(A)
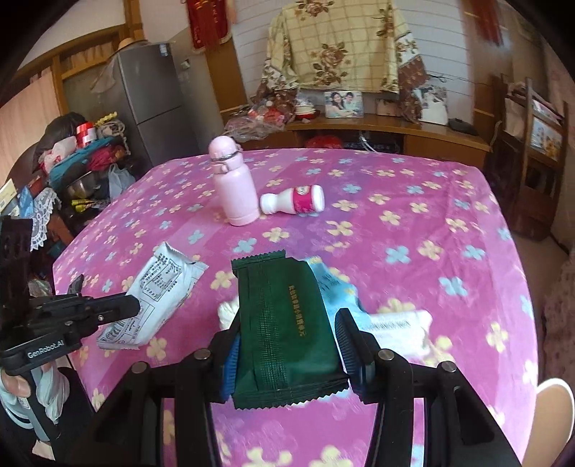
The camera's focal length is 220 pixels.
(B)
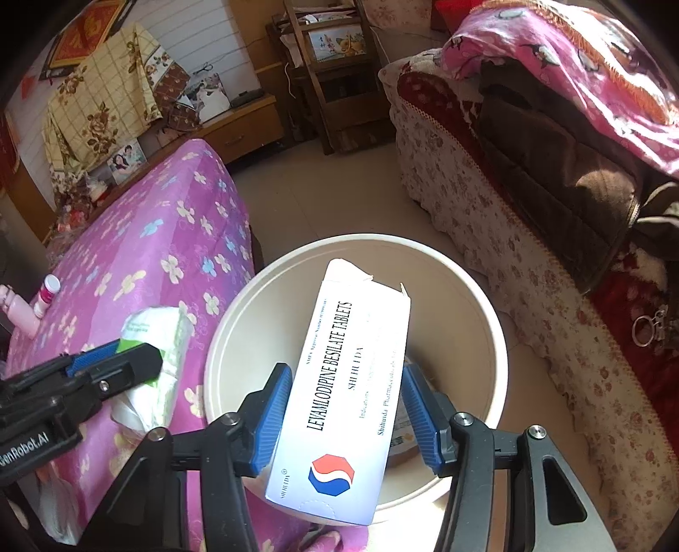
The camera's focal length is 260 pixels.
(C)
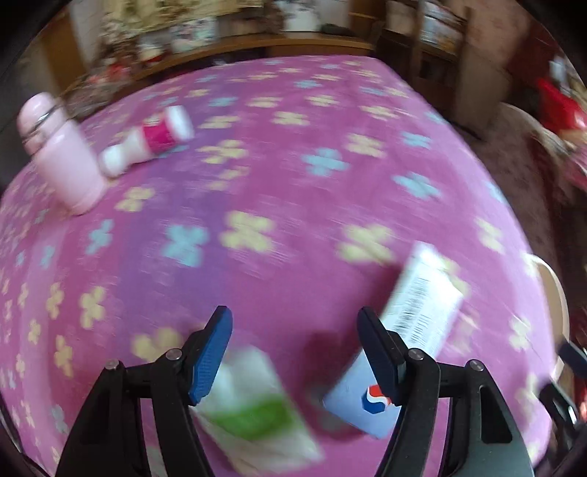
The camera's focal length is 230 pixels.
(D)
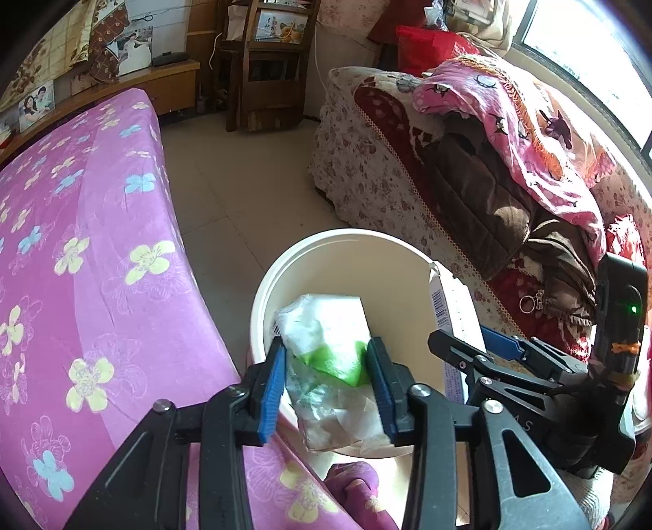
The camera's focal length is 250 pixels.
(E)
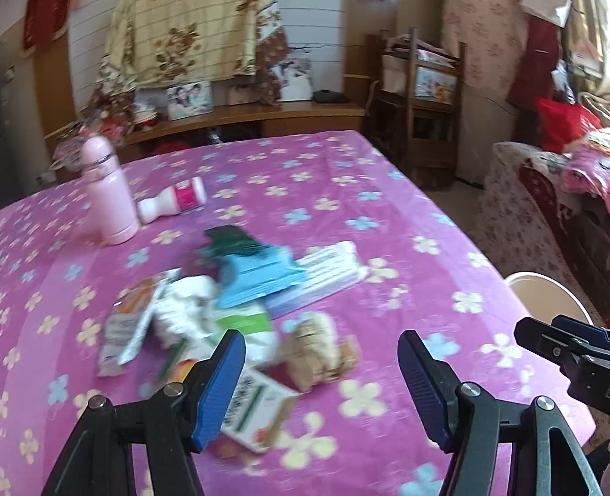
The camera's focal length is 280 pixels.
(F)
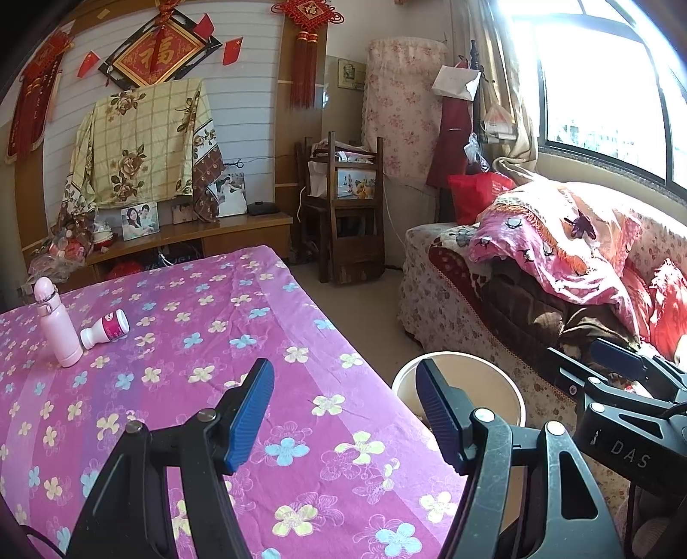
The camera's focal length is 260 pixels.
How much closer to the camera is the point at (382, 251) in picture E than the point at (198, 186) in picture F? 34.0 inches
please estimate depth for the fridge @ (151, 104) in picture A ~46.2 inches
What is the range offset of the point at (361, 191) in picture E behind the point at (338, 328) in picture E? ~8.6 inches
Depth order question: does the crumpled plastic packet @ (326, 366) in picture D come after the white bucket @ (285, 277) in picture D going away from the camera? No
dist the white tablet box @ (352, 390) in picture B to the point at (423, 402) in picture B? ~1.1 inches
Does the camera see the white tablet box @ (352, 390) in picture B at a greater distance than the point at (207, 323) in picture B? No
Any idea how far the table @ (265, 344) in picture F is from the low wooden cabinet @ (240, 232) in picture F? ~46.4 inches
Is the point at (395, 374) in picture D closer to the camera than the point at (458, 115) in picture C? Yes
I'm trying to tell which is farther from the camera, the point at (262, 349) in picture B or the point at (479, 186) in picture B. The point at (479, 186) in picture B
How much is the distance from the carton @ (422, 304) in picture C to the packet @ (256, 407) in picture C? ~4.3 inches
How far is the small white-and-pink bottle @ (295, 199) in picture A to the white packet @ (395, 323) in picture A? ~10.1 inches
